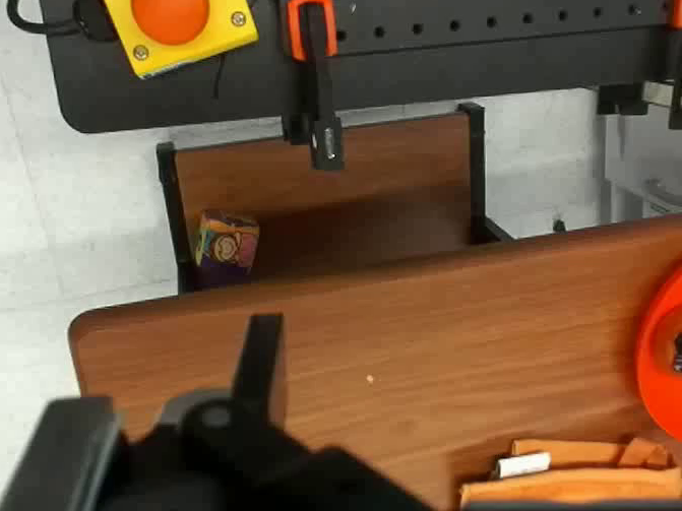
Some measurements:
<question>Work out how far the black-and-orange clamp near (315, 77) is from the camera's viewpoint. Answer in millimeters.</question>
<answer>465 mm</answer>
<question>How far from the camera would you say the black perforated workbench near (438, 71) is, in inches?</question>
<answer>19.8 in</answer>
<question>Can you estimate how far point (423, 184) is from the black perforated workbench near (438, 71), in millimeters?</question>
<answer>754 mm</answer>
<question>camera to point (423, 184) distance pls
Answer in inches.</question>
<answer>49.3 in</answer>
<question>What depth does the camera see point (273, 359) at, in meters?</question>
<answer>0.136 m</answer>
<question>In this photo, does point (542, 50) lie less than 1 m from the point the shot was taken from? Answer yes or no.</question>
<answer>yes</answer>
